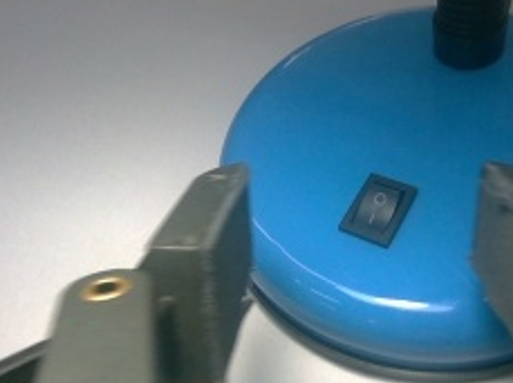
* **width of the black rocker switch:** 1.5 cm.
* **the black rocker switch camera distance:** 13.7 cm.
